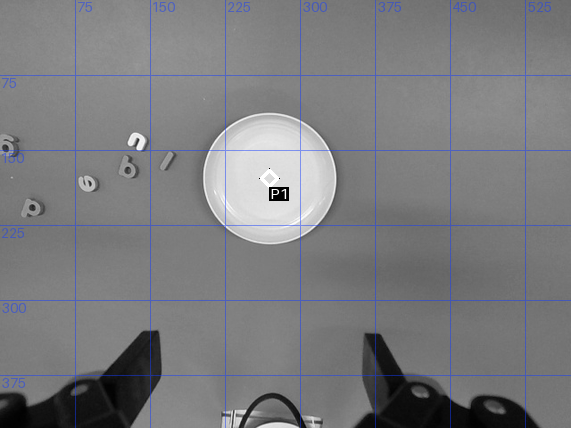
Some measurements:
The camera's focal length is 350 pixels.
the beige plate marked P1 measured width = 20.0 cm.
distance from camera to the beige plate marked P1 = 53.7 cm.
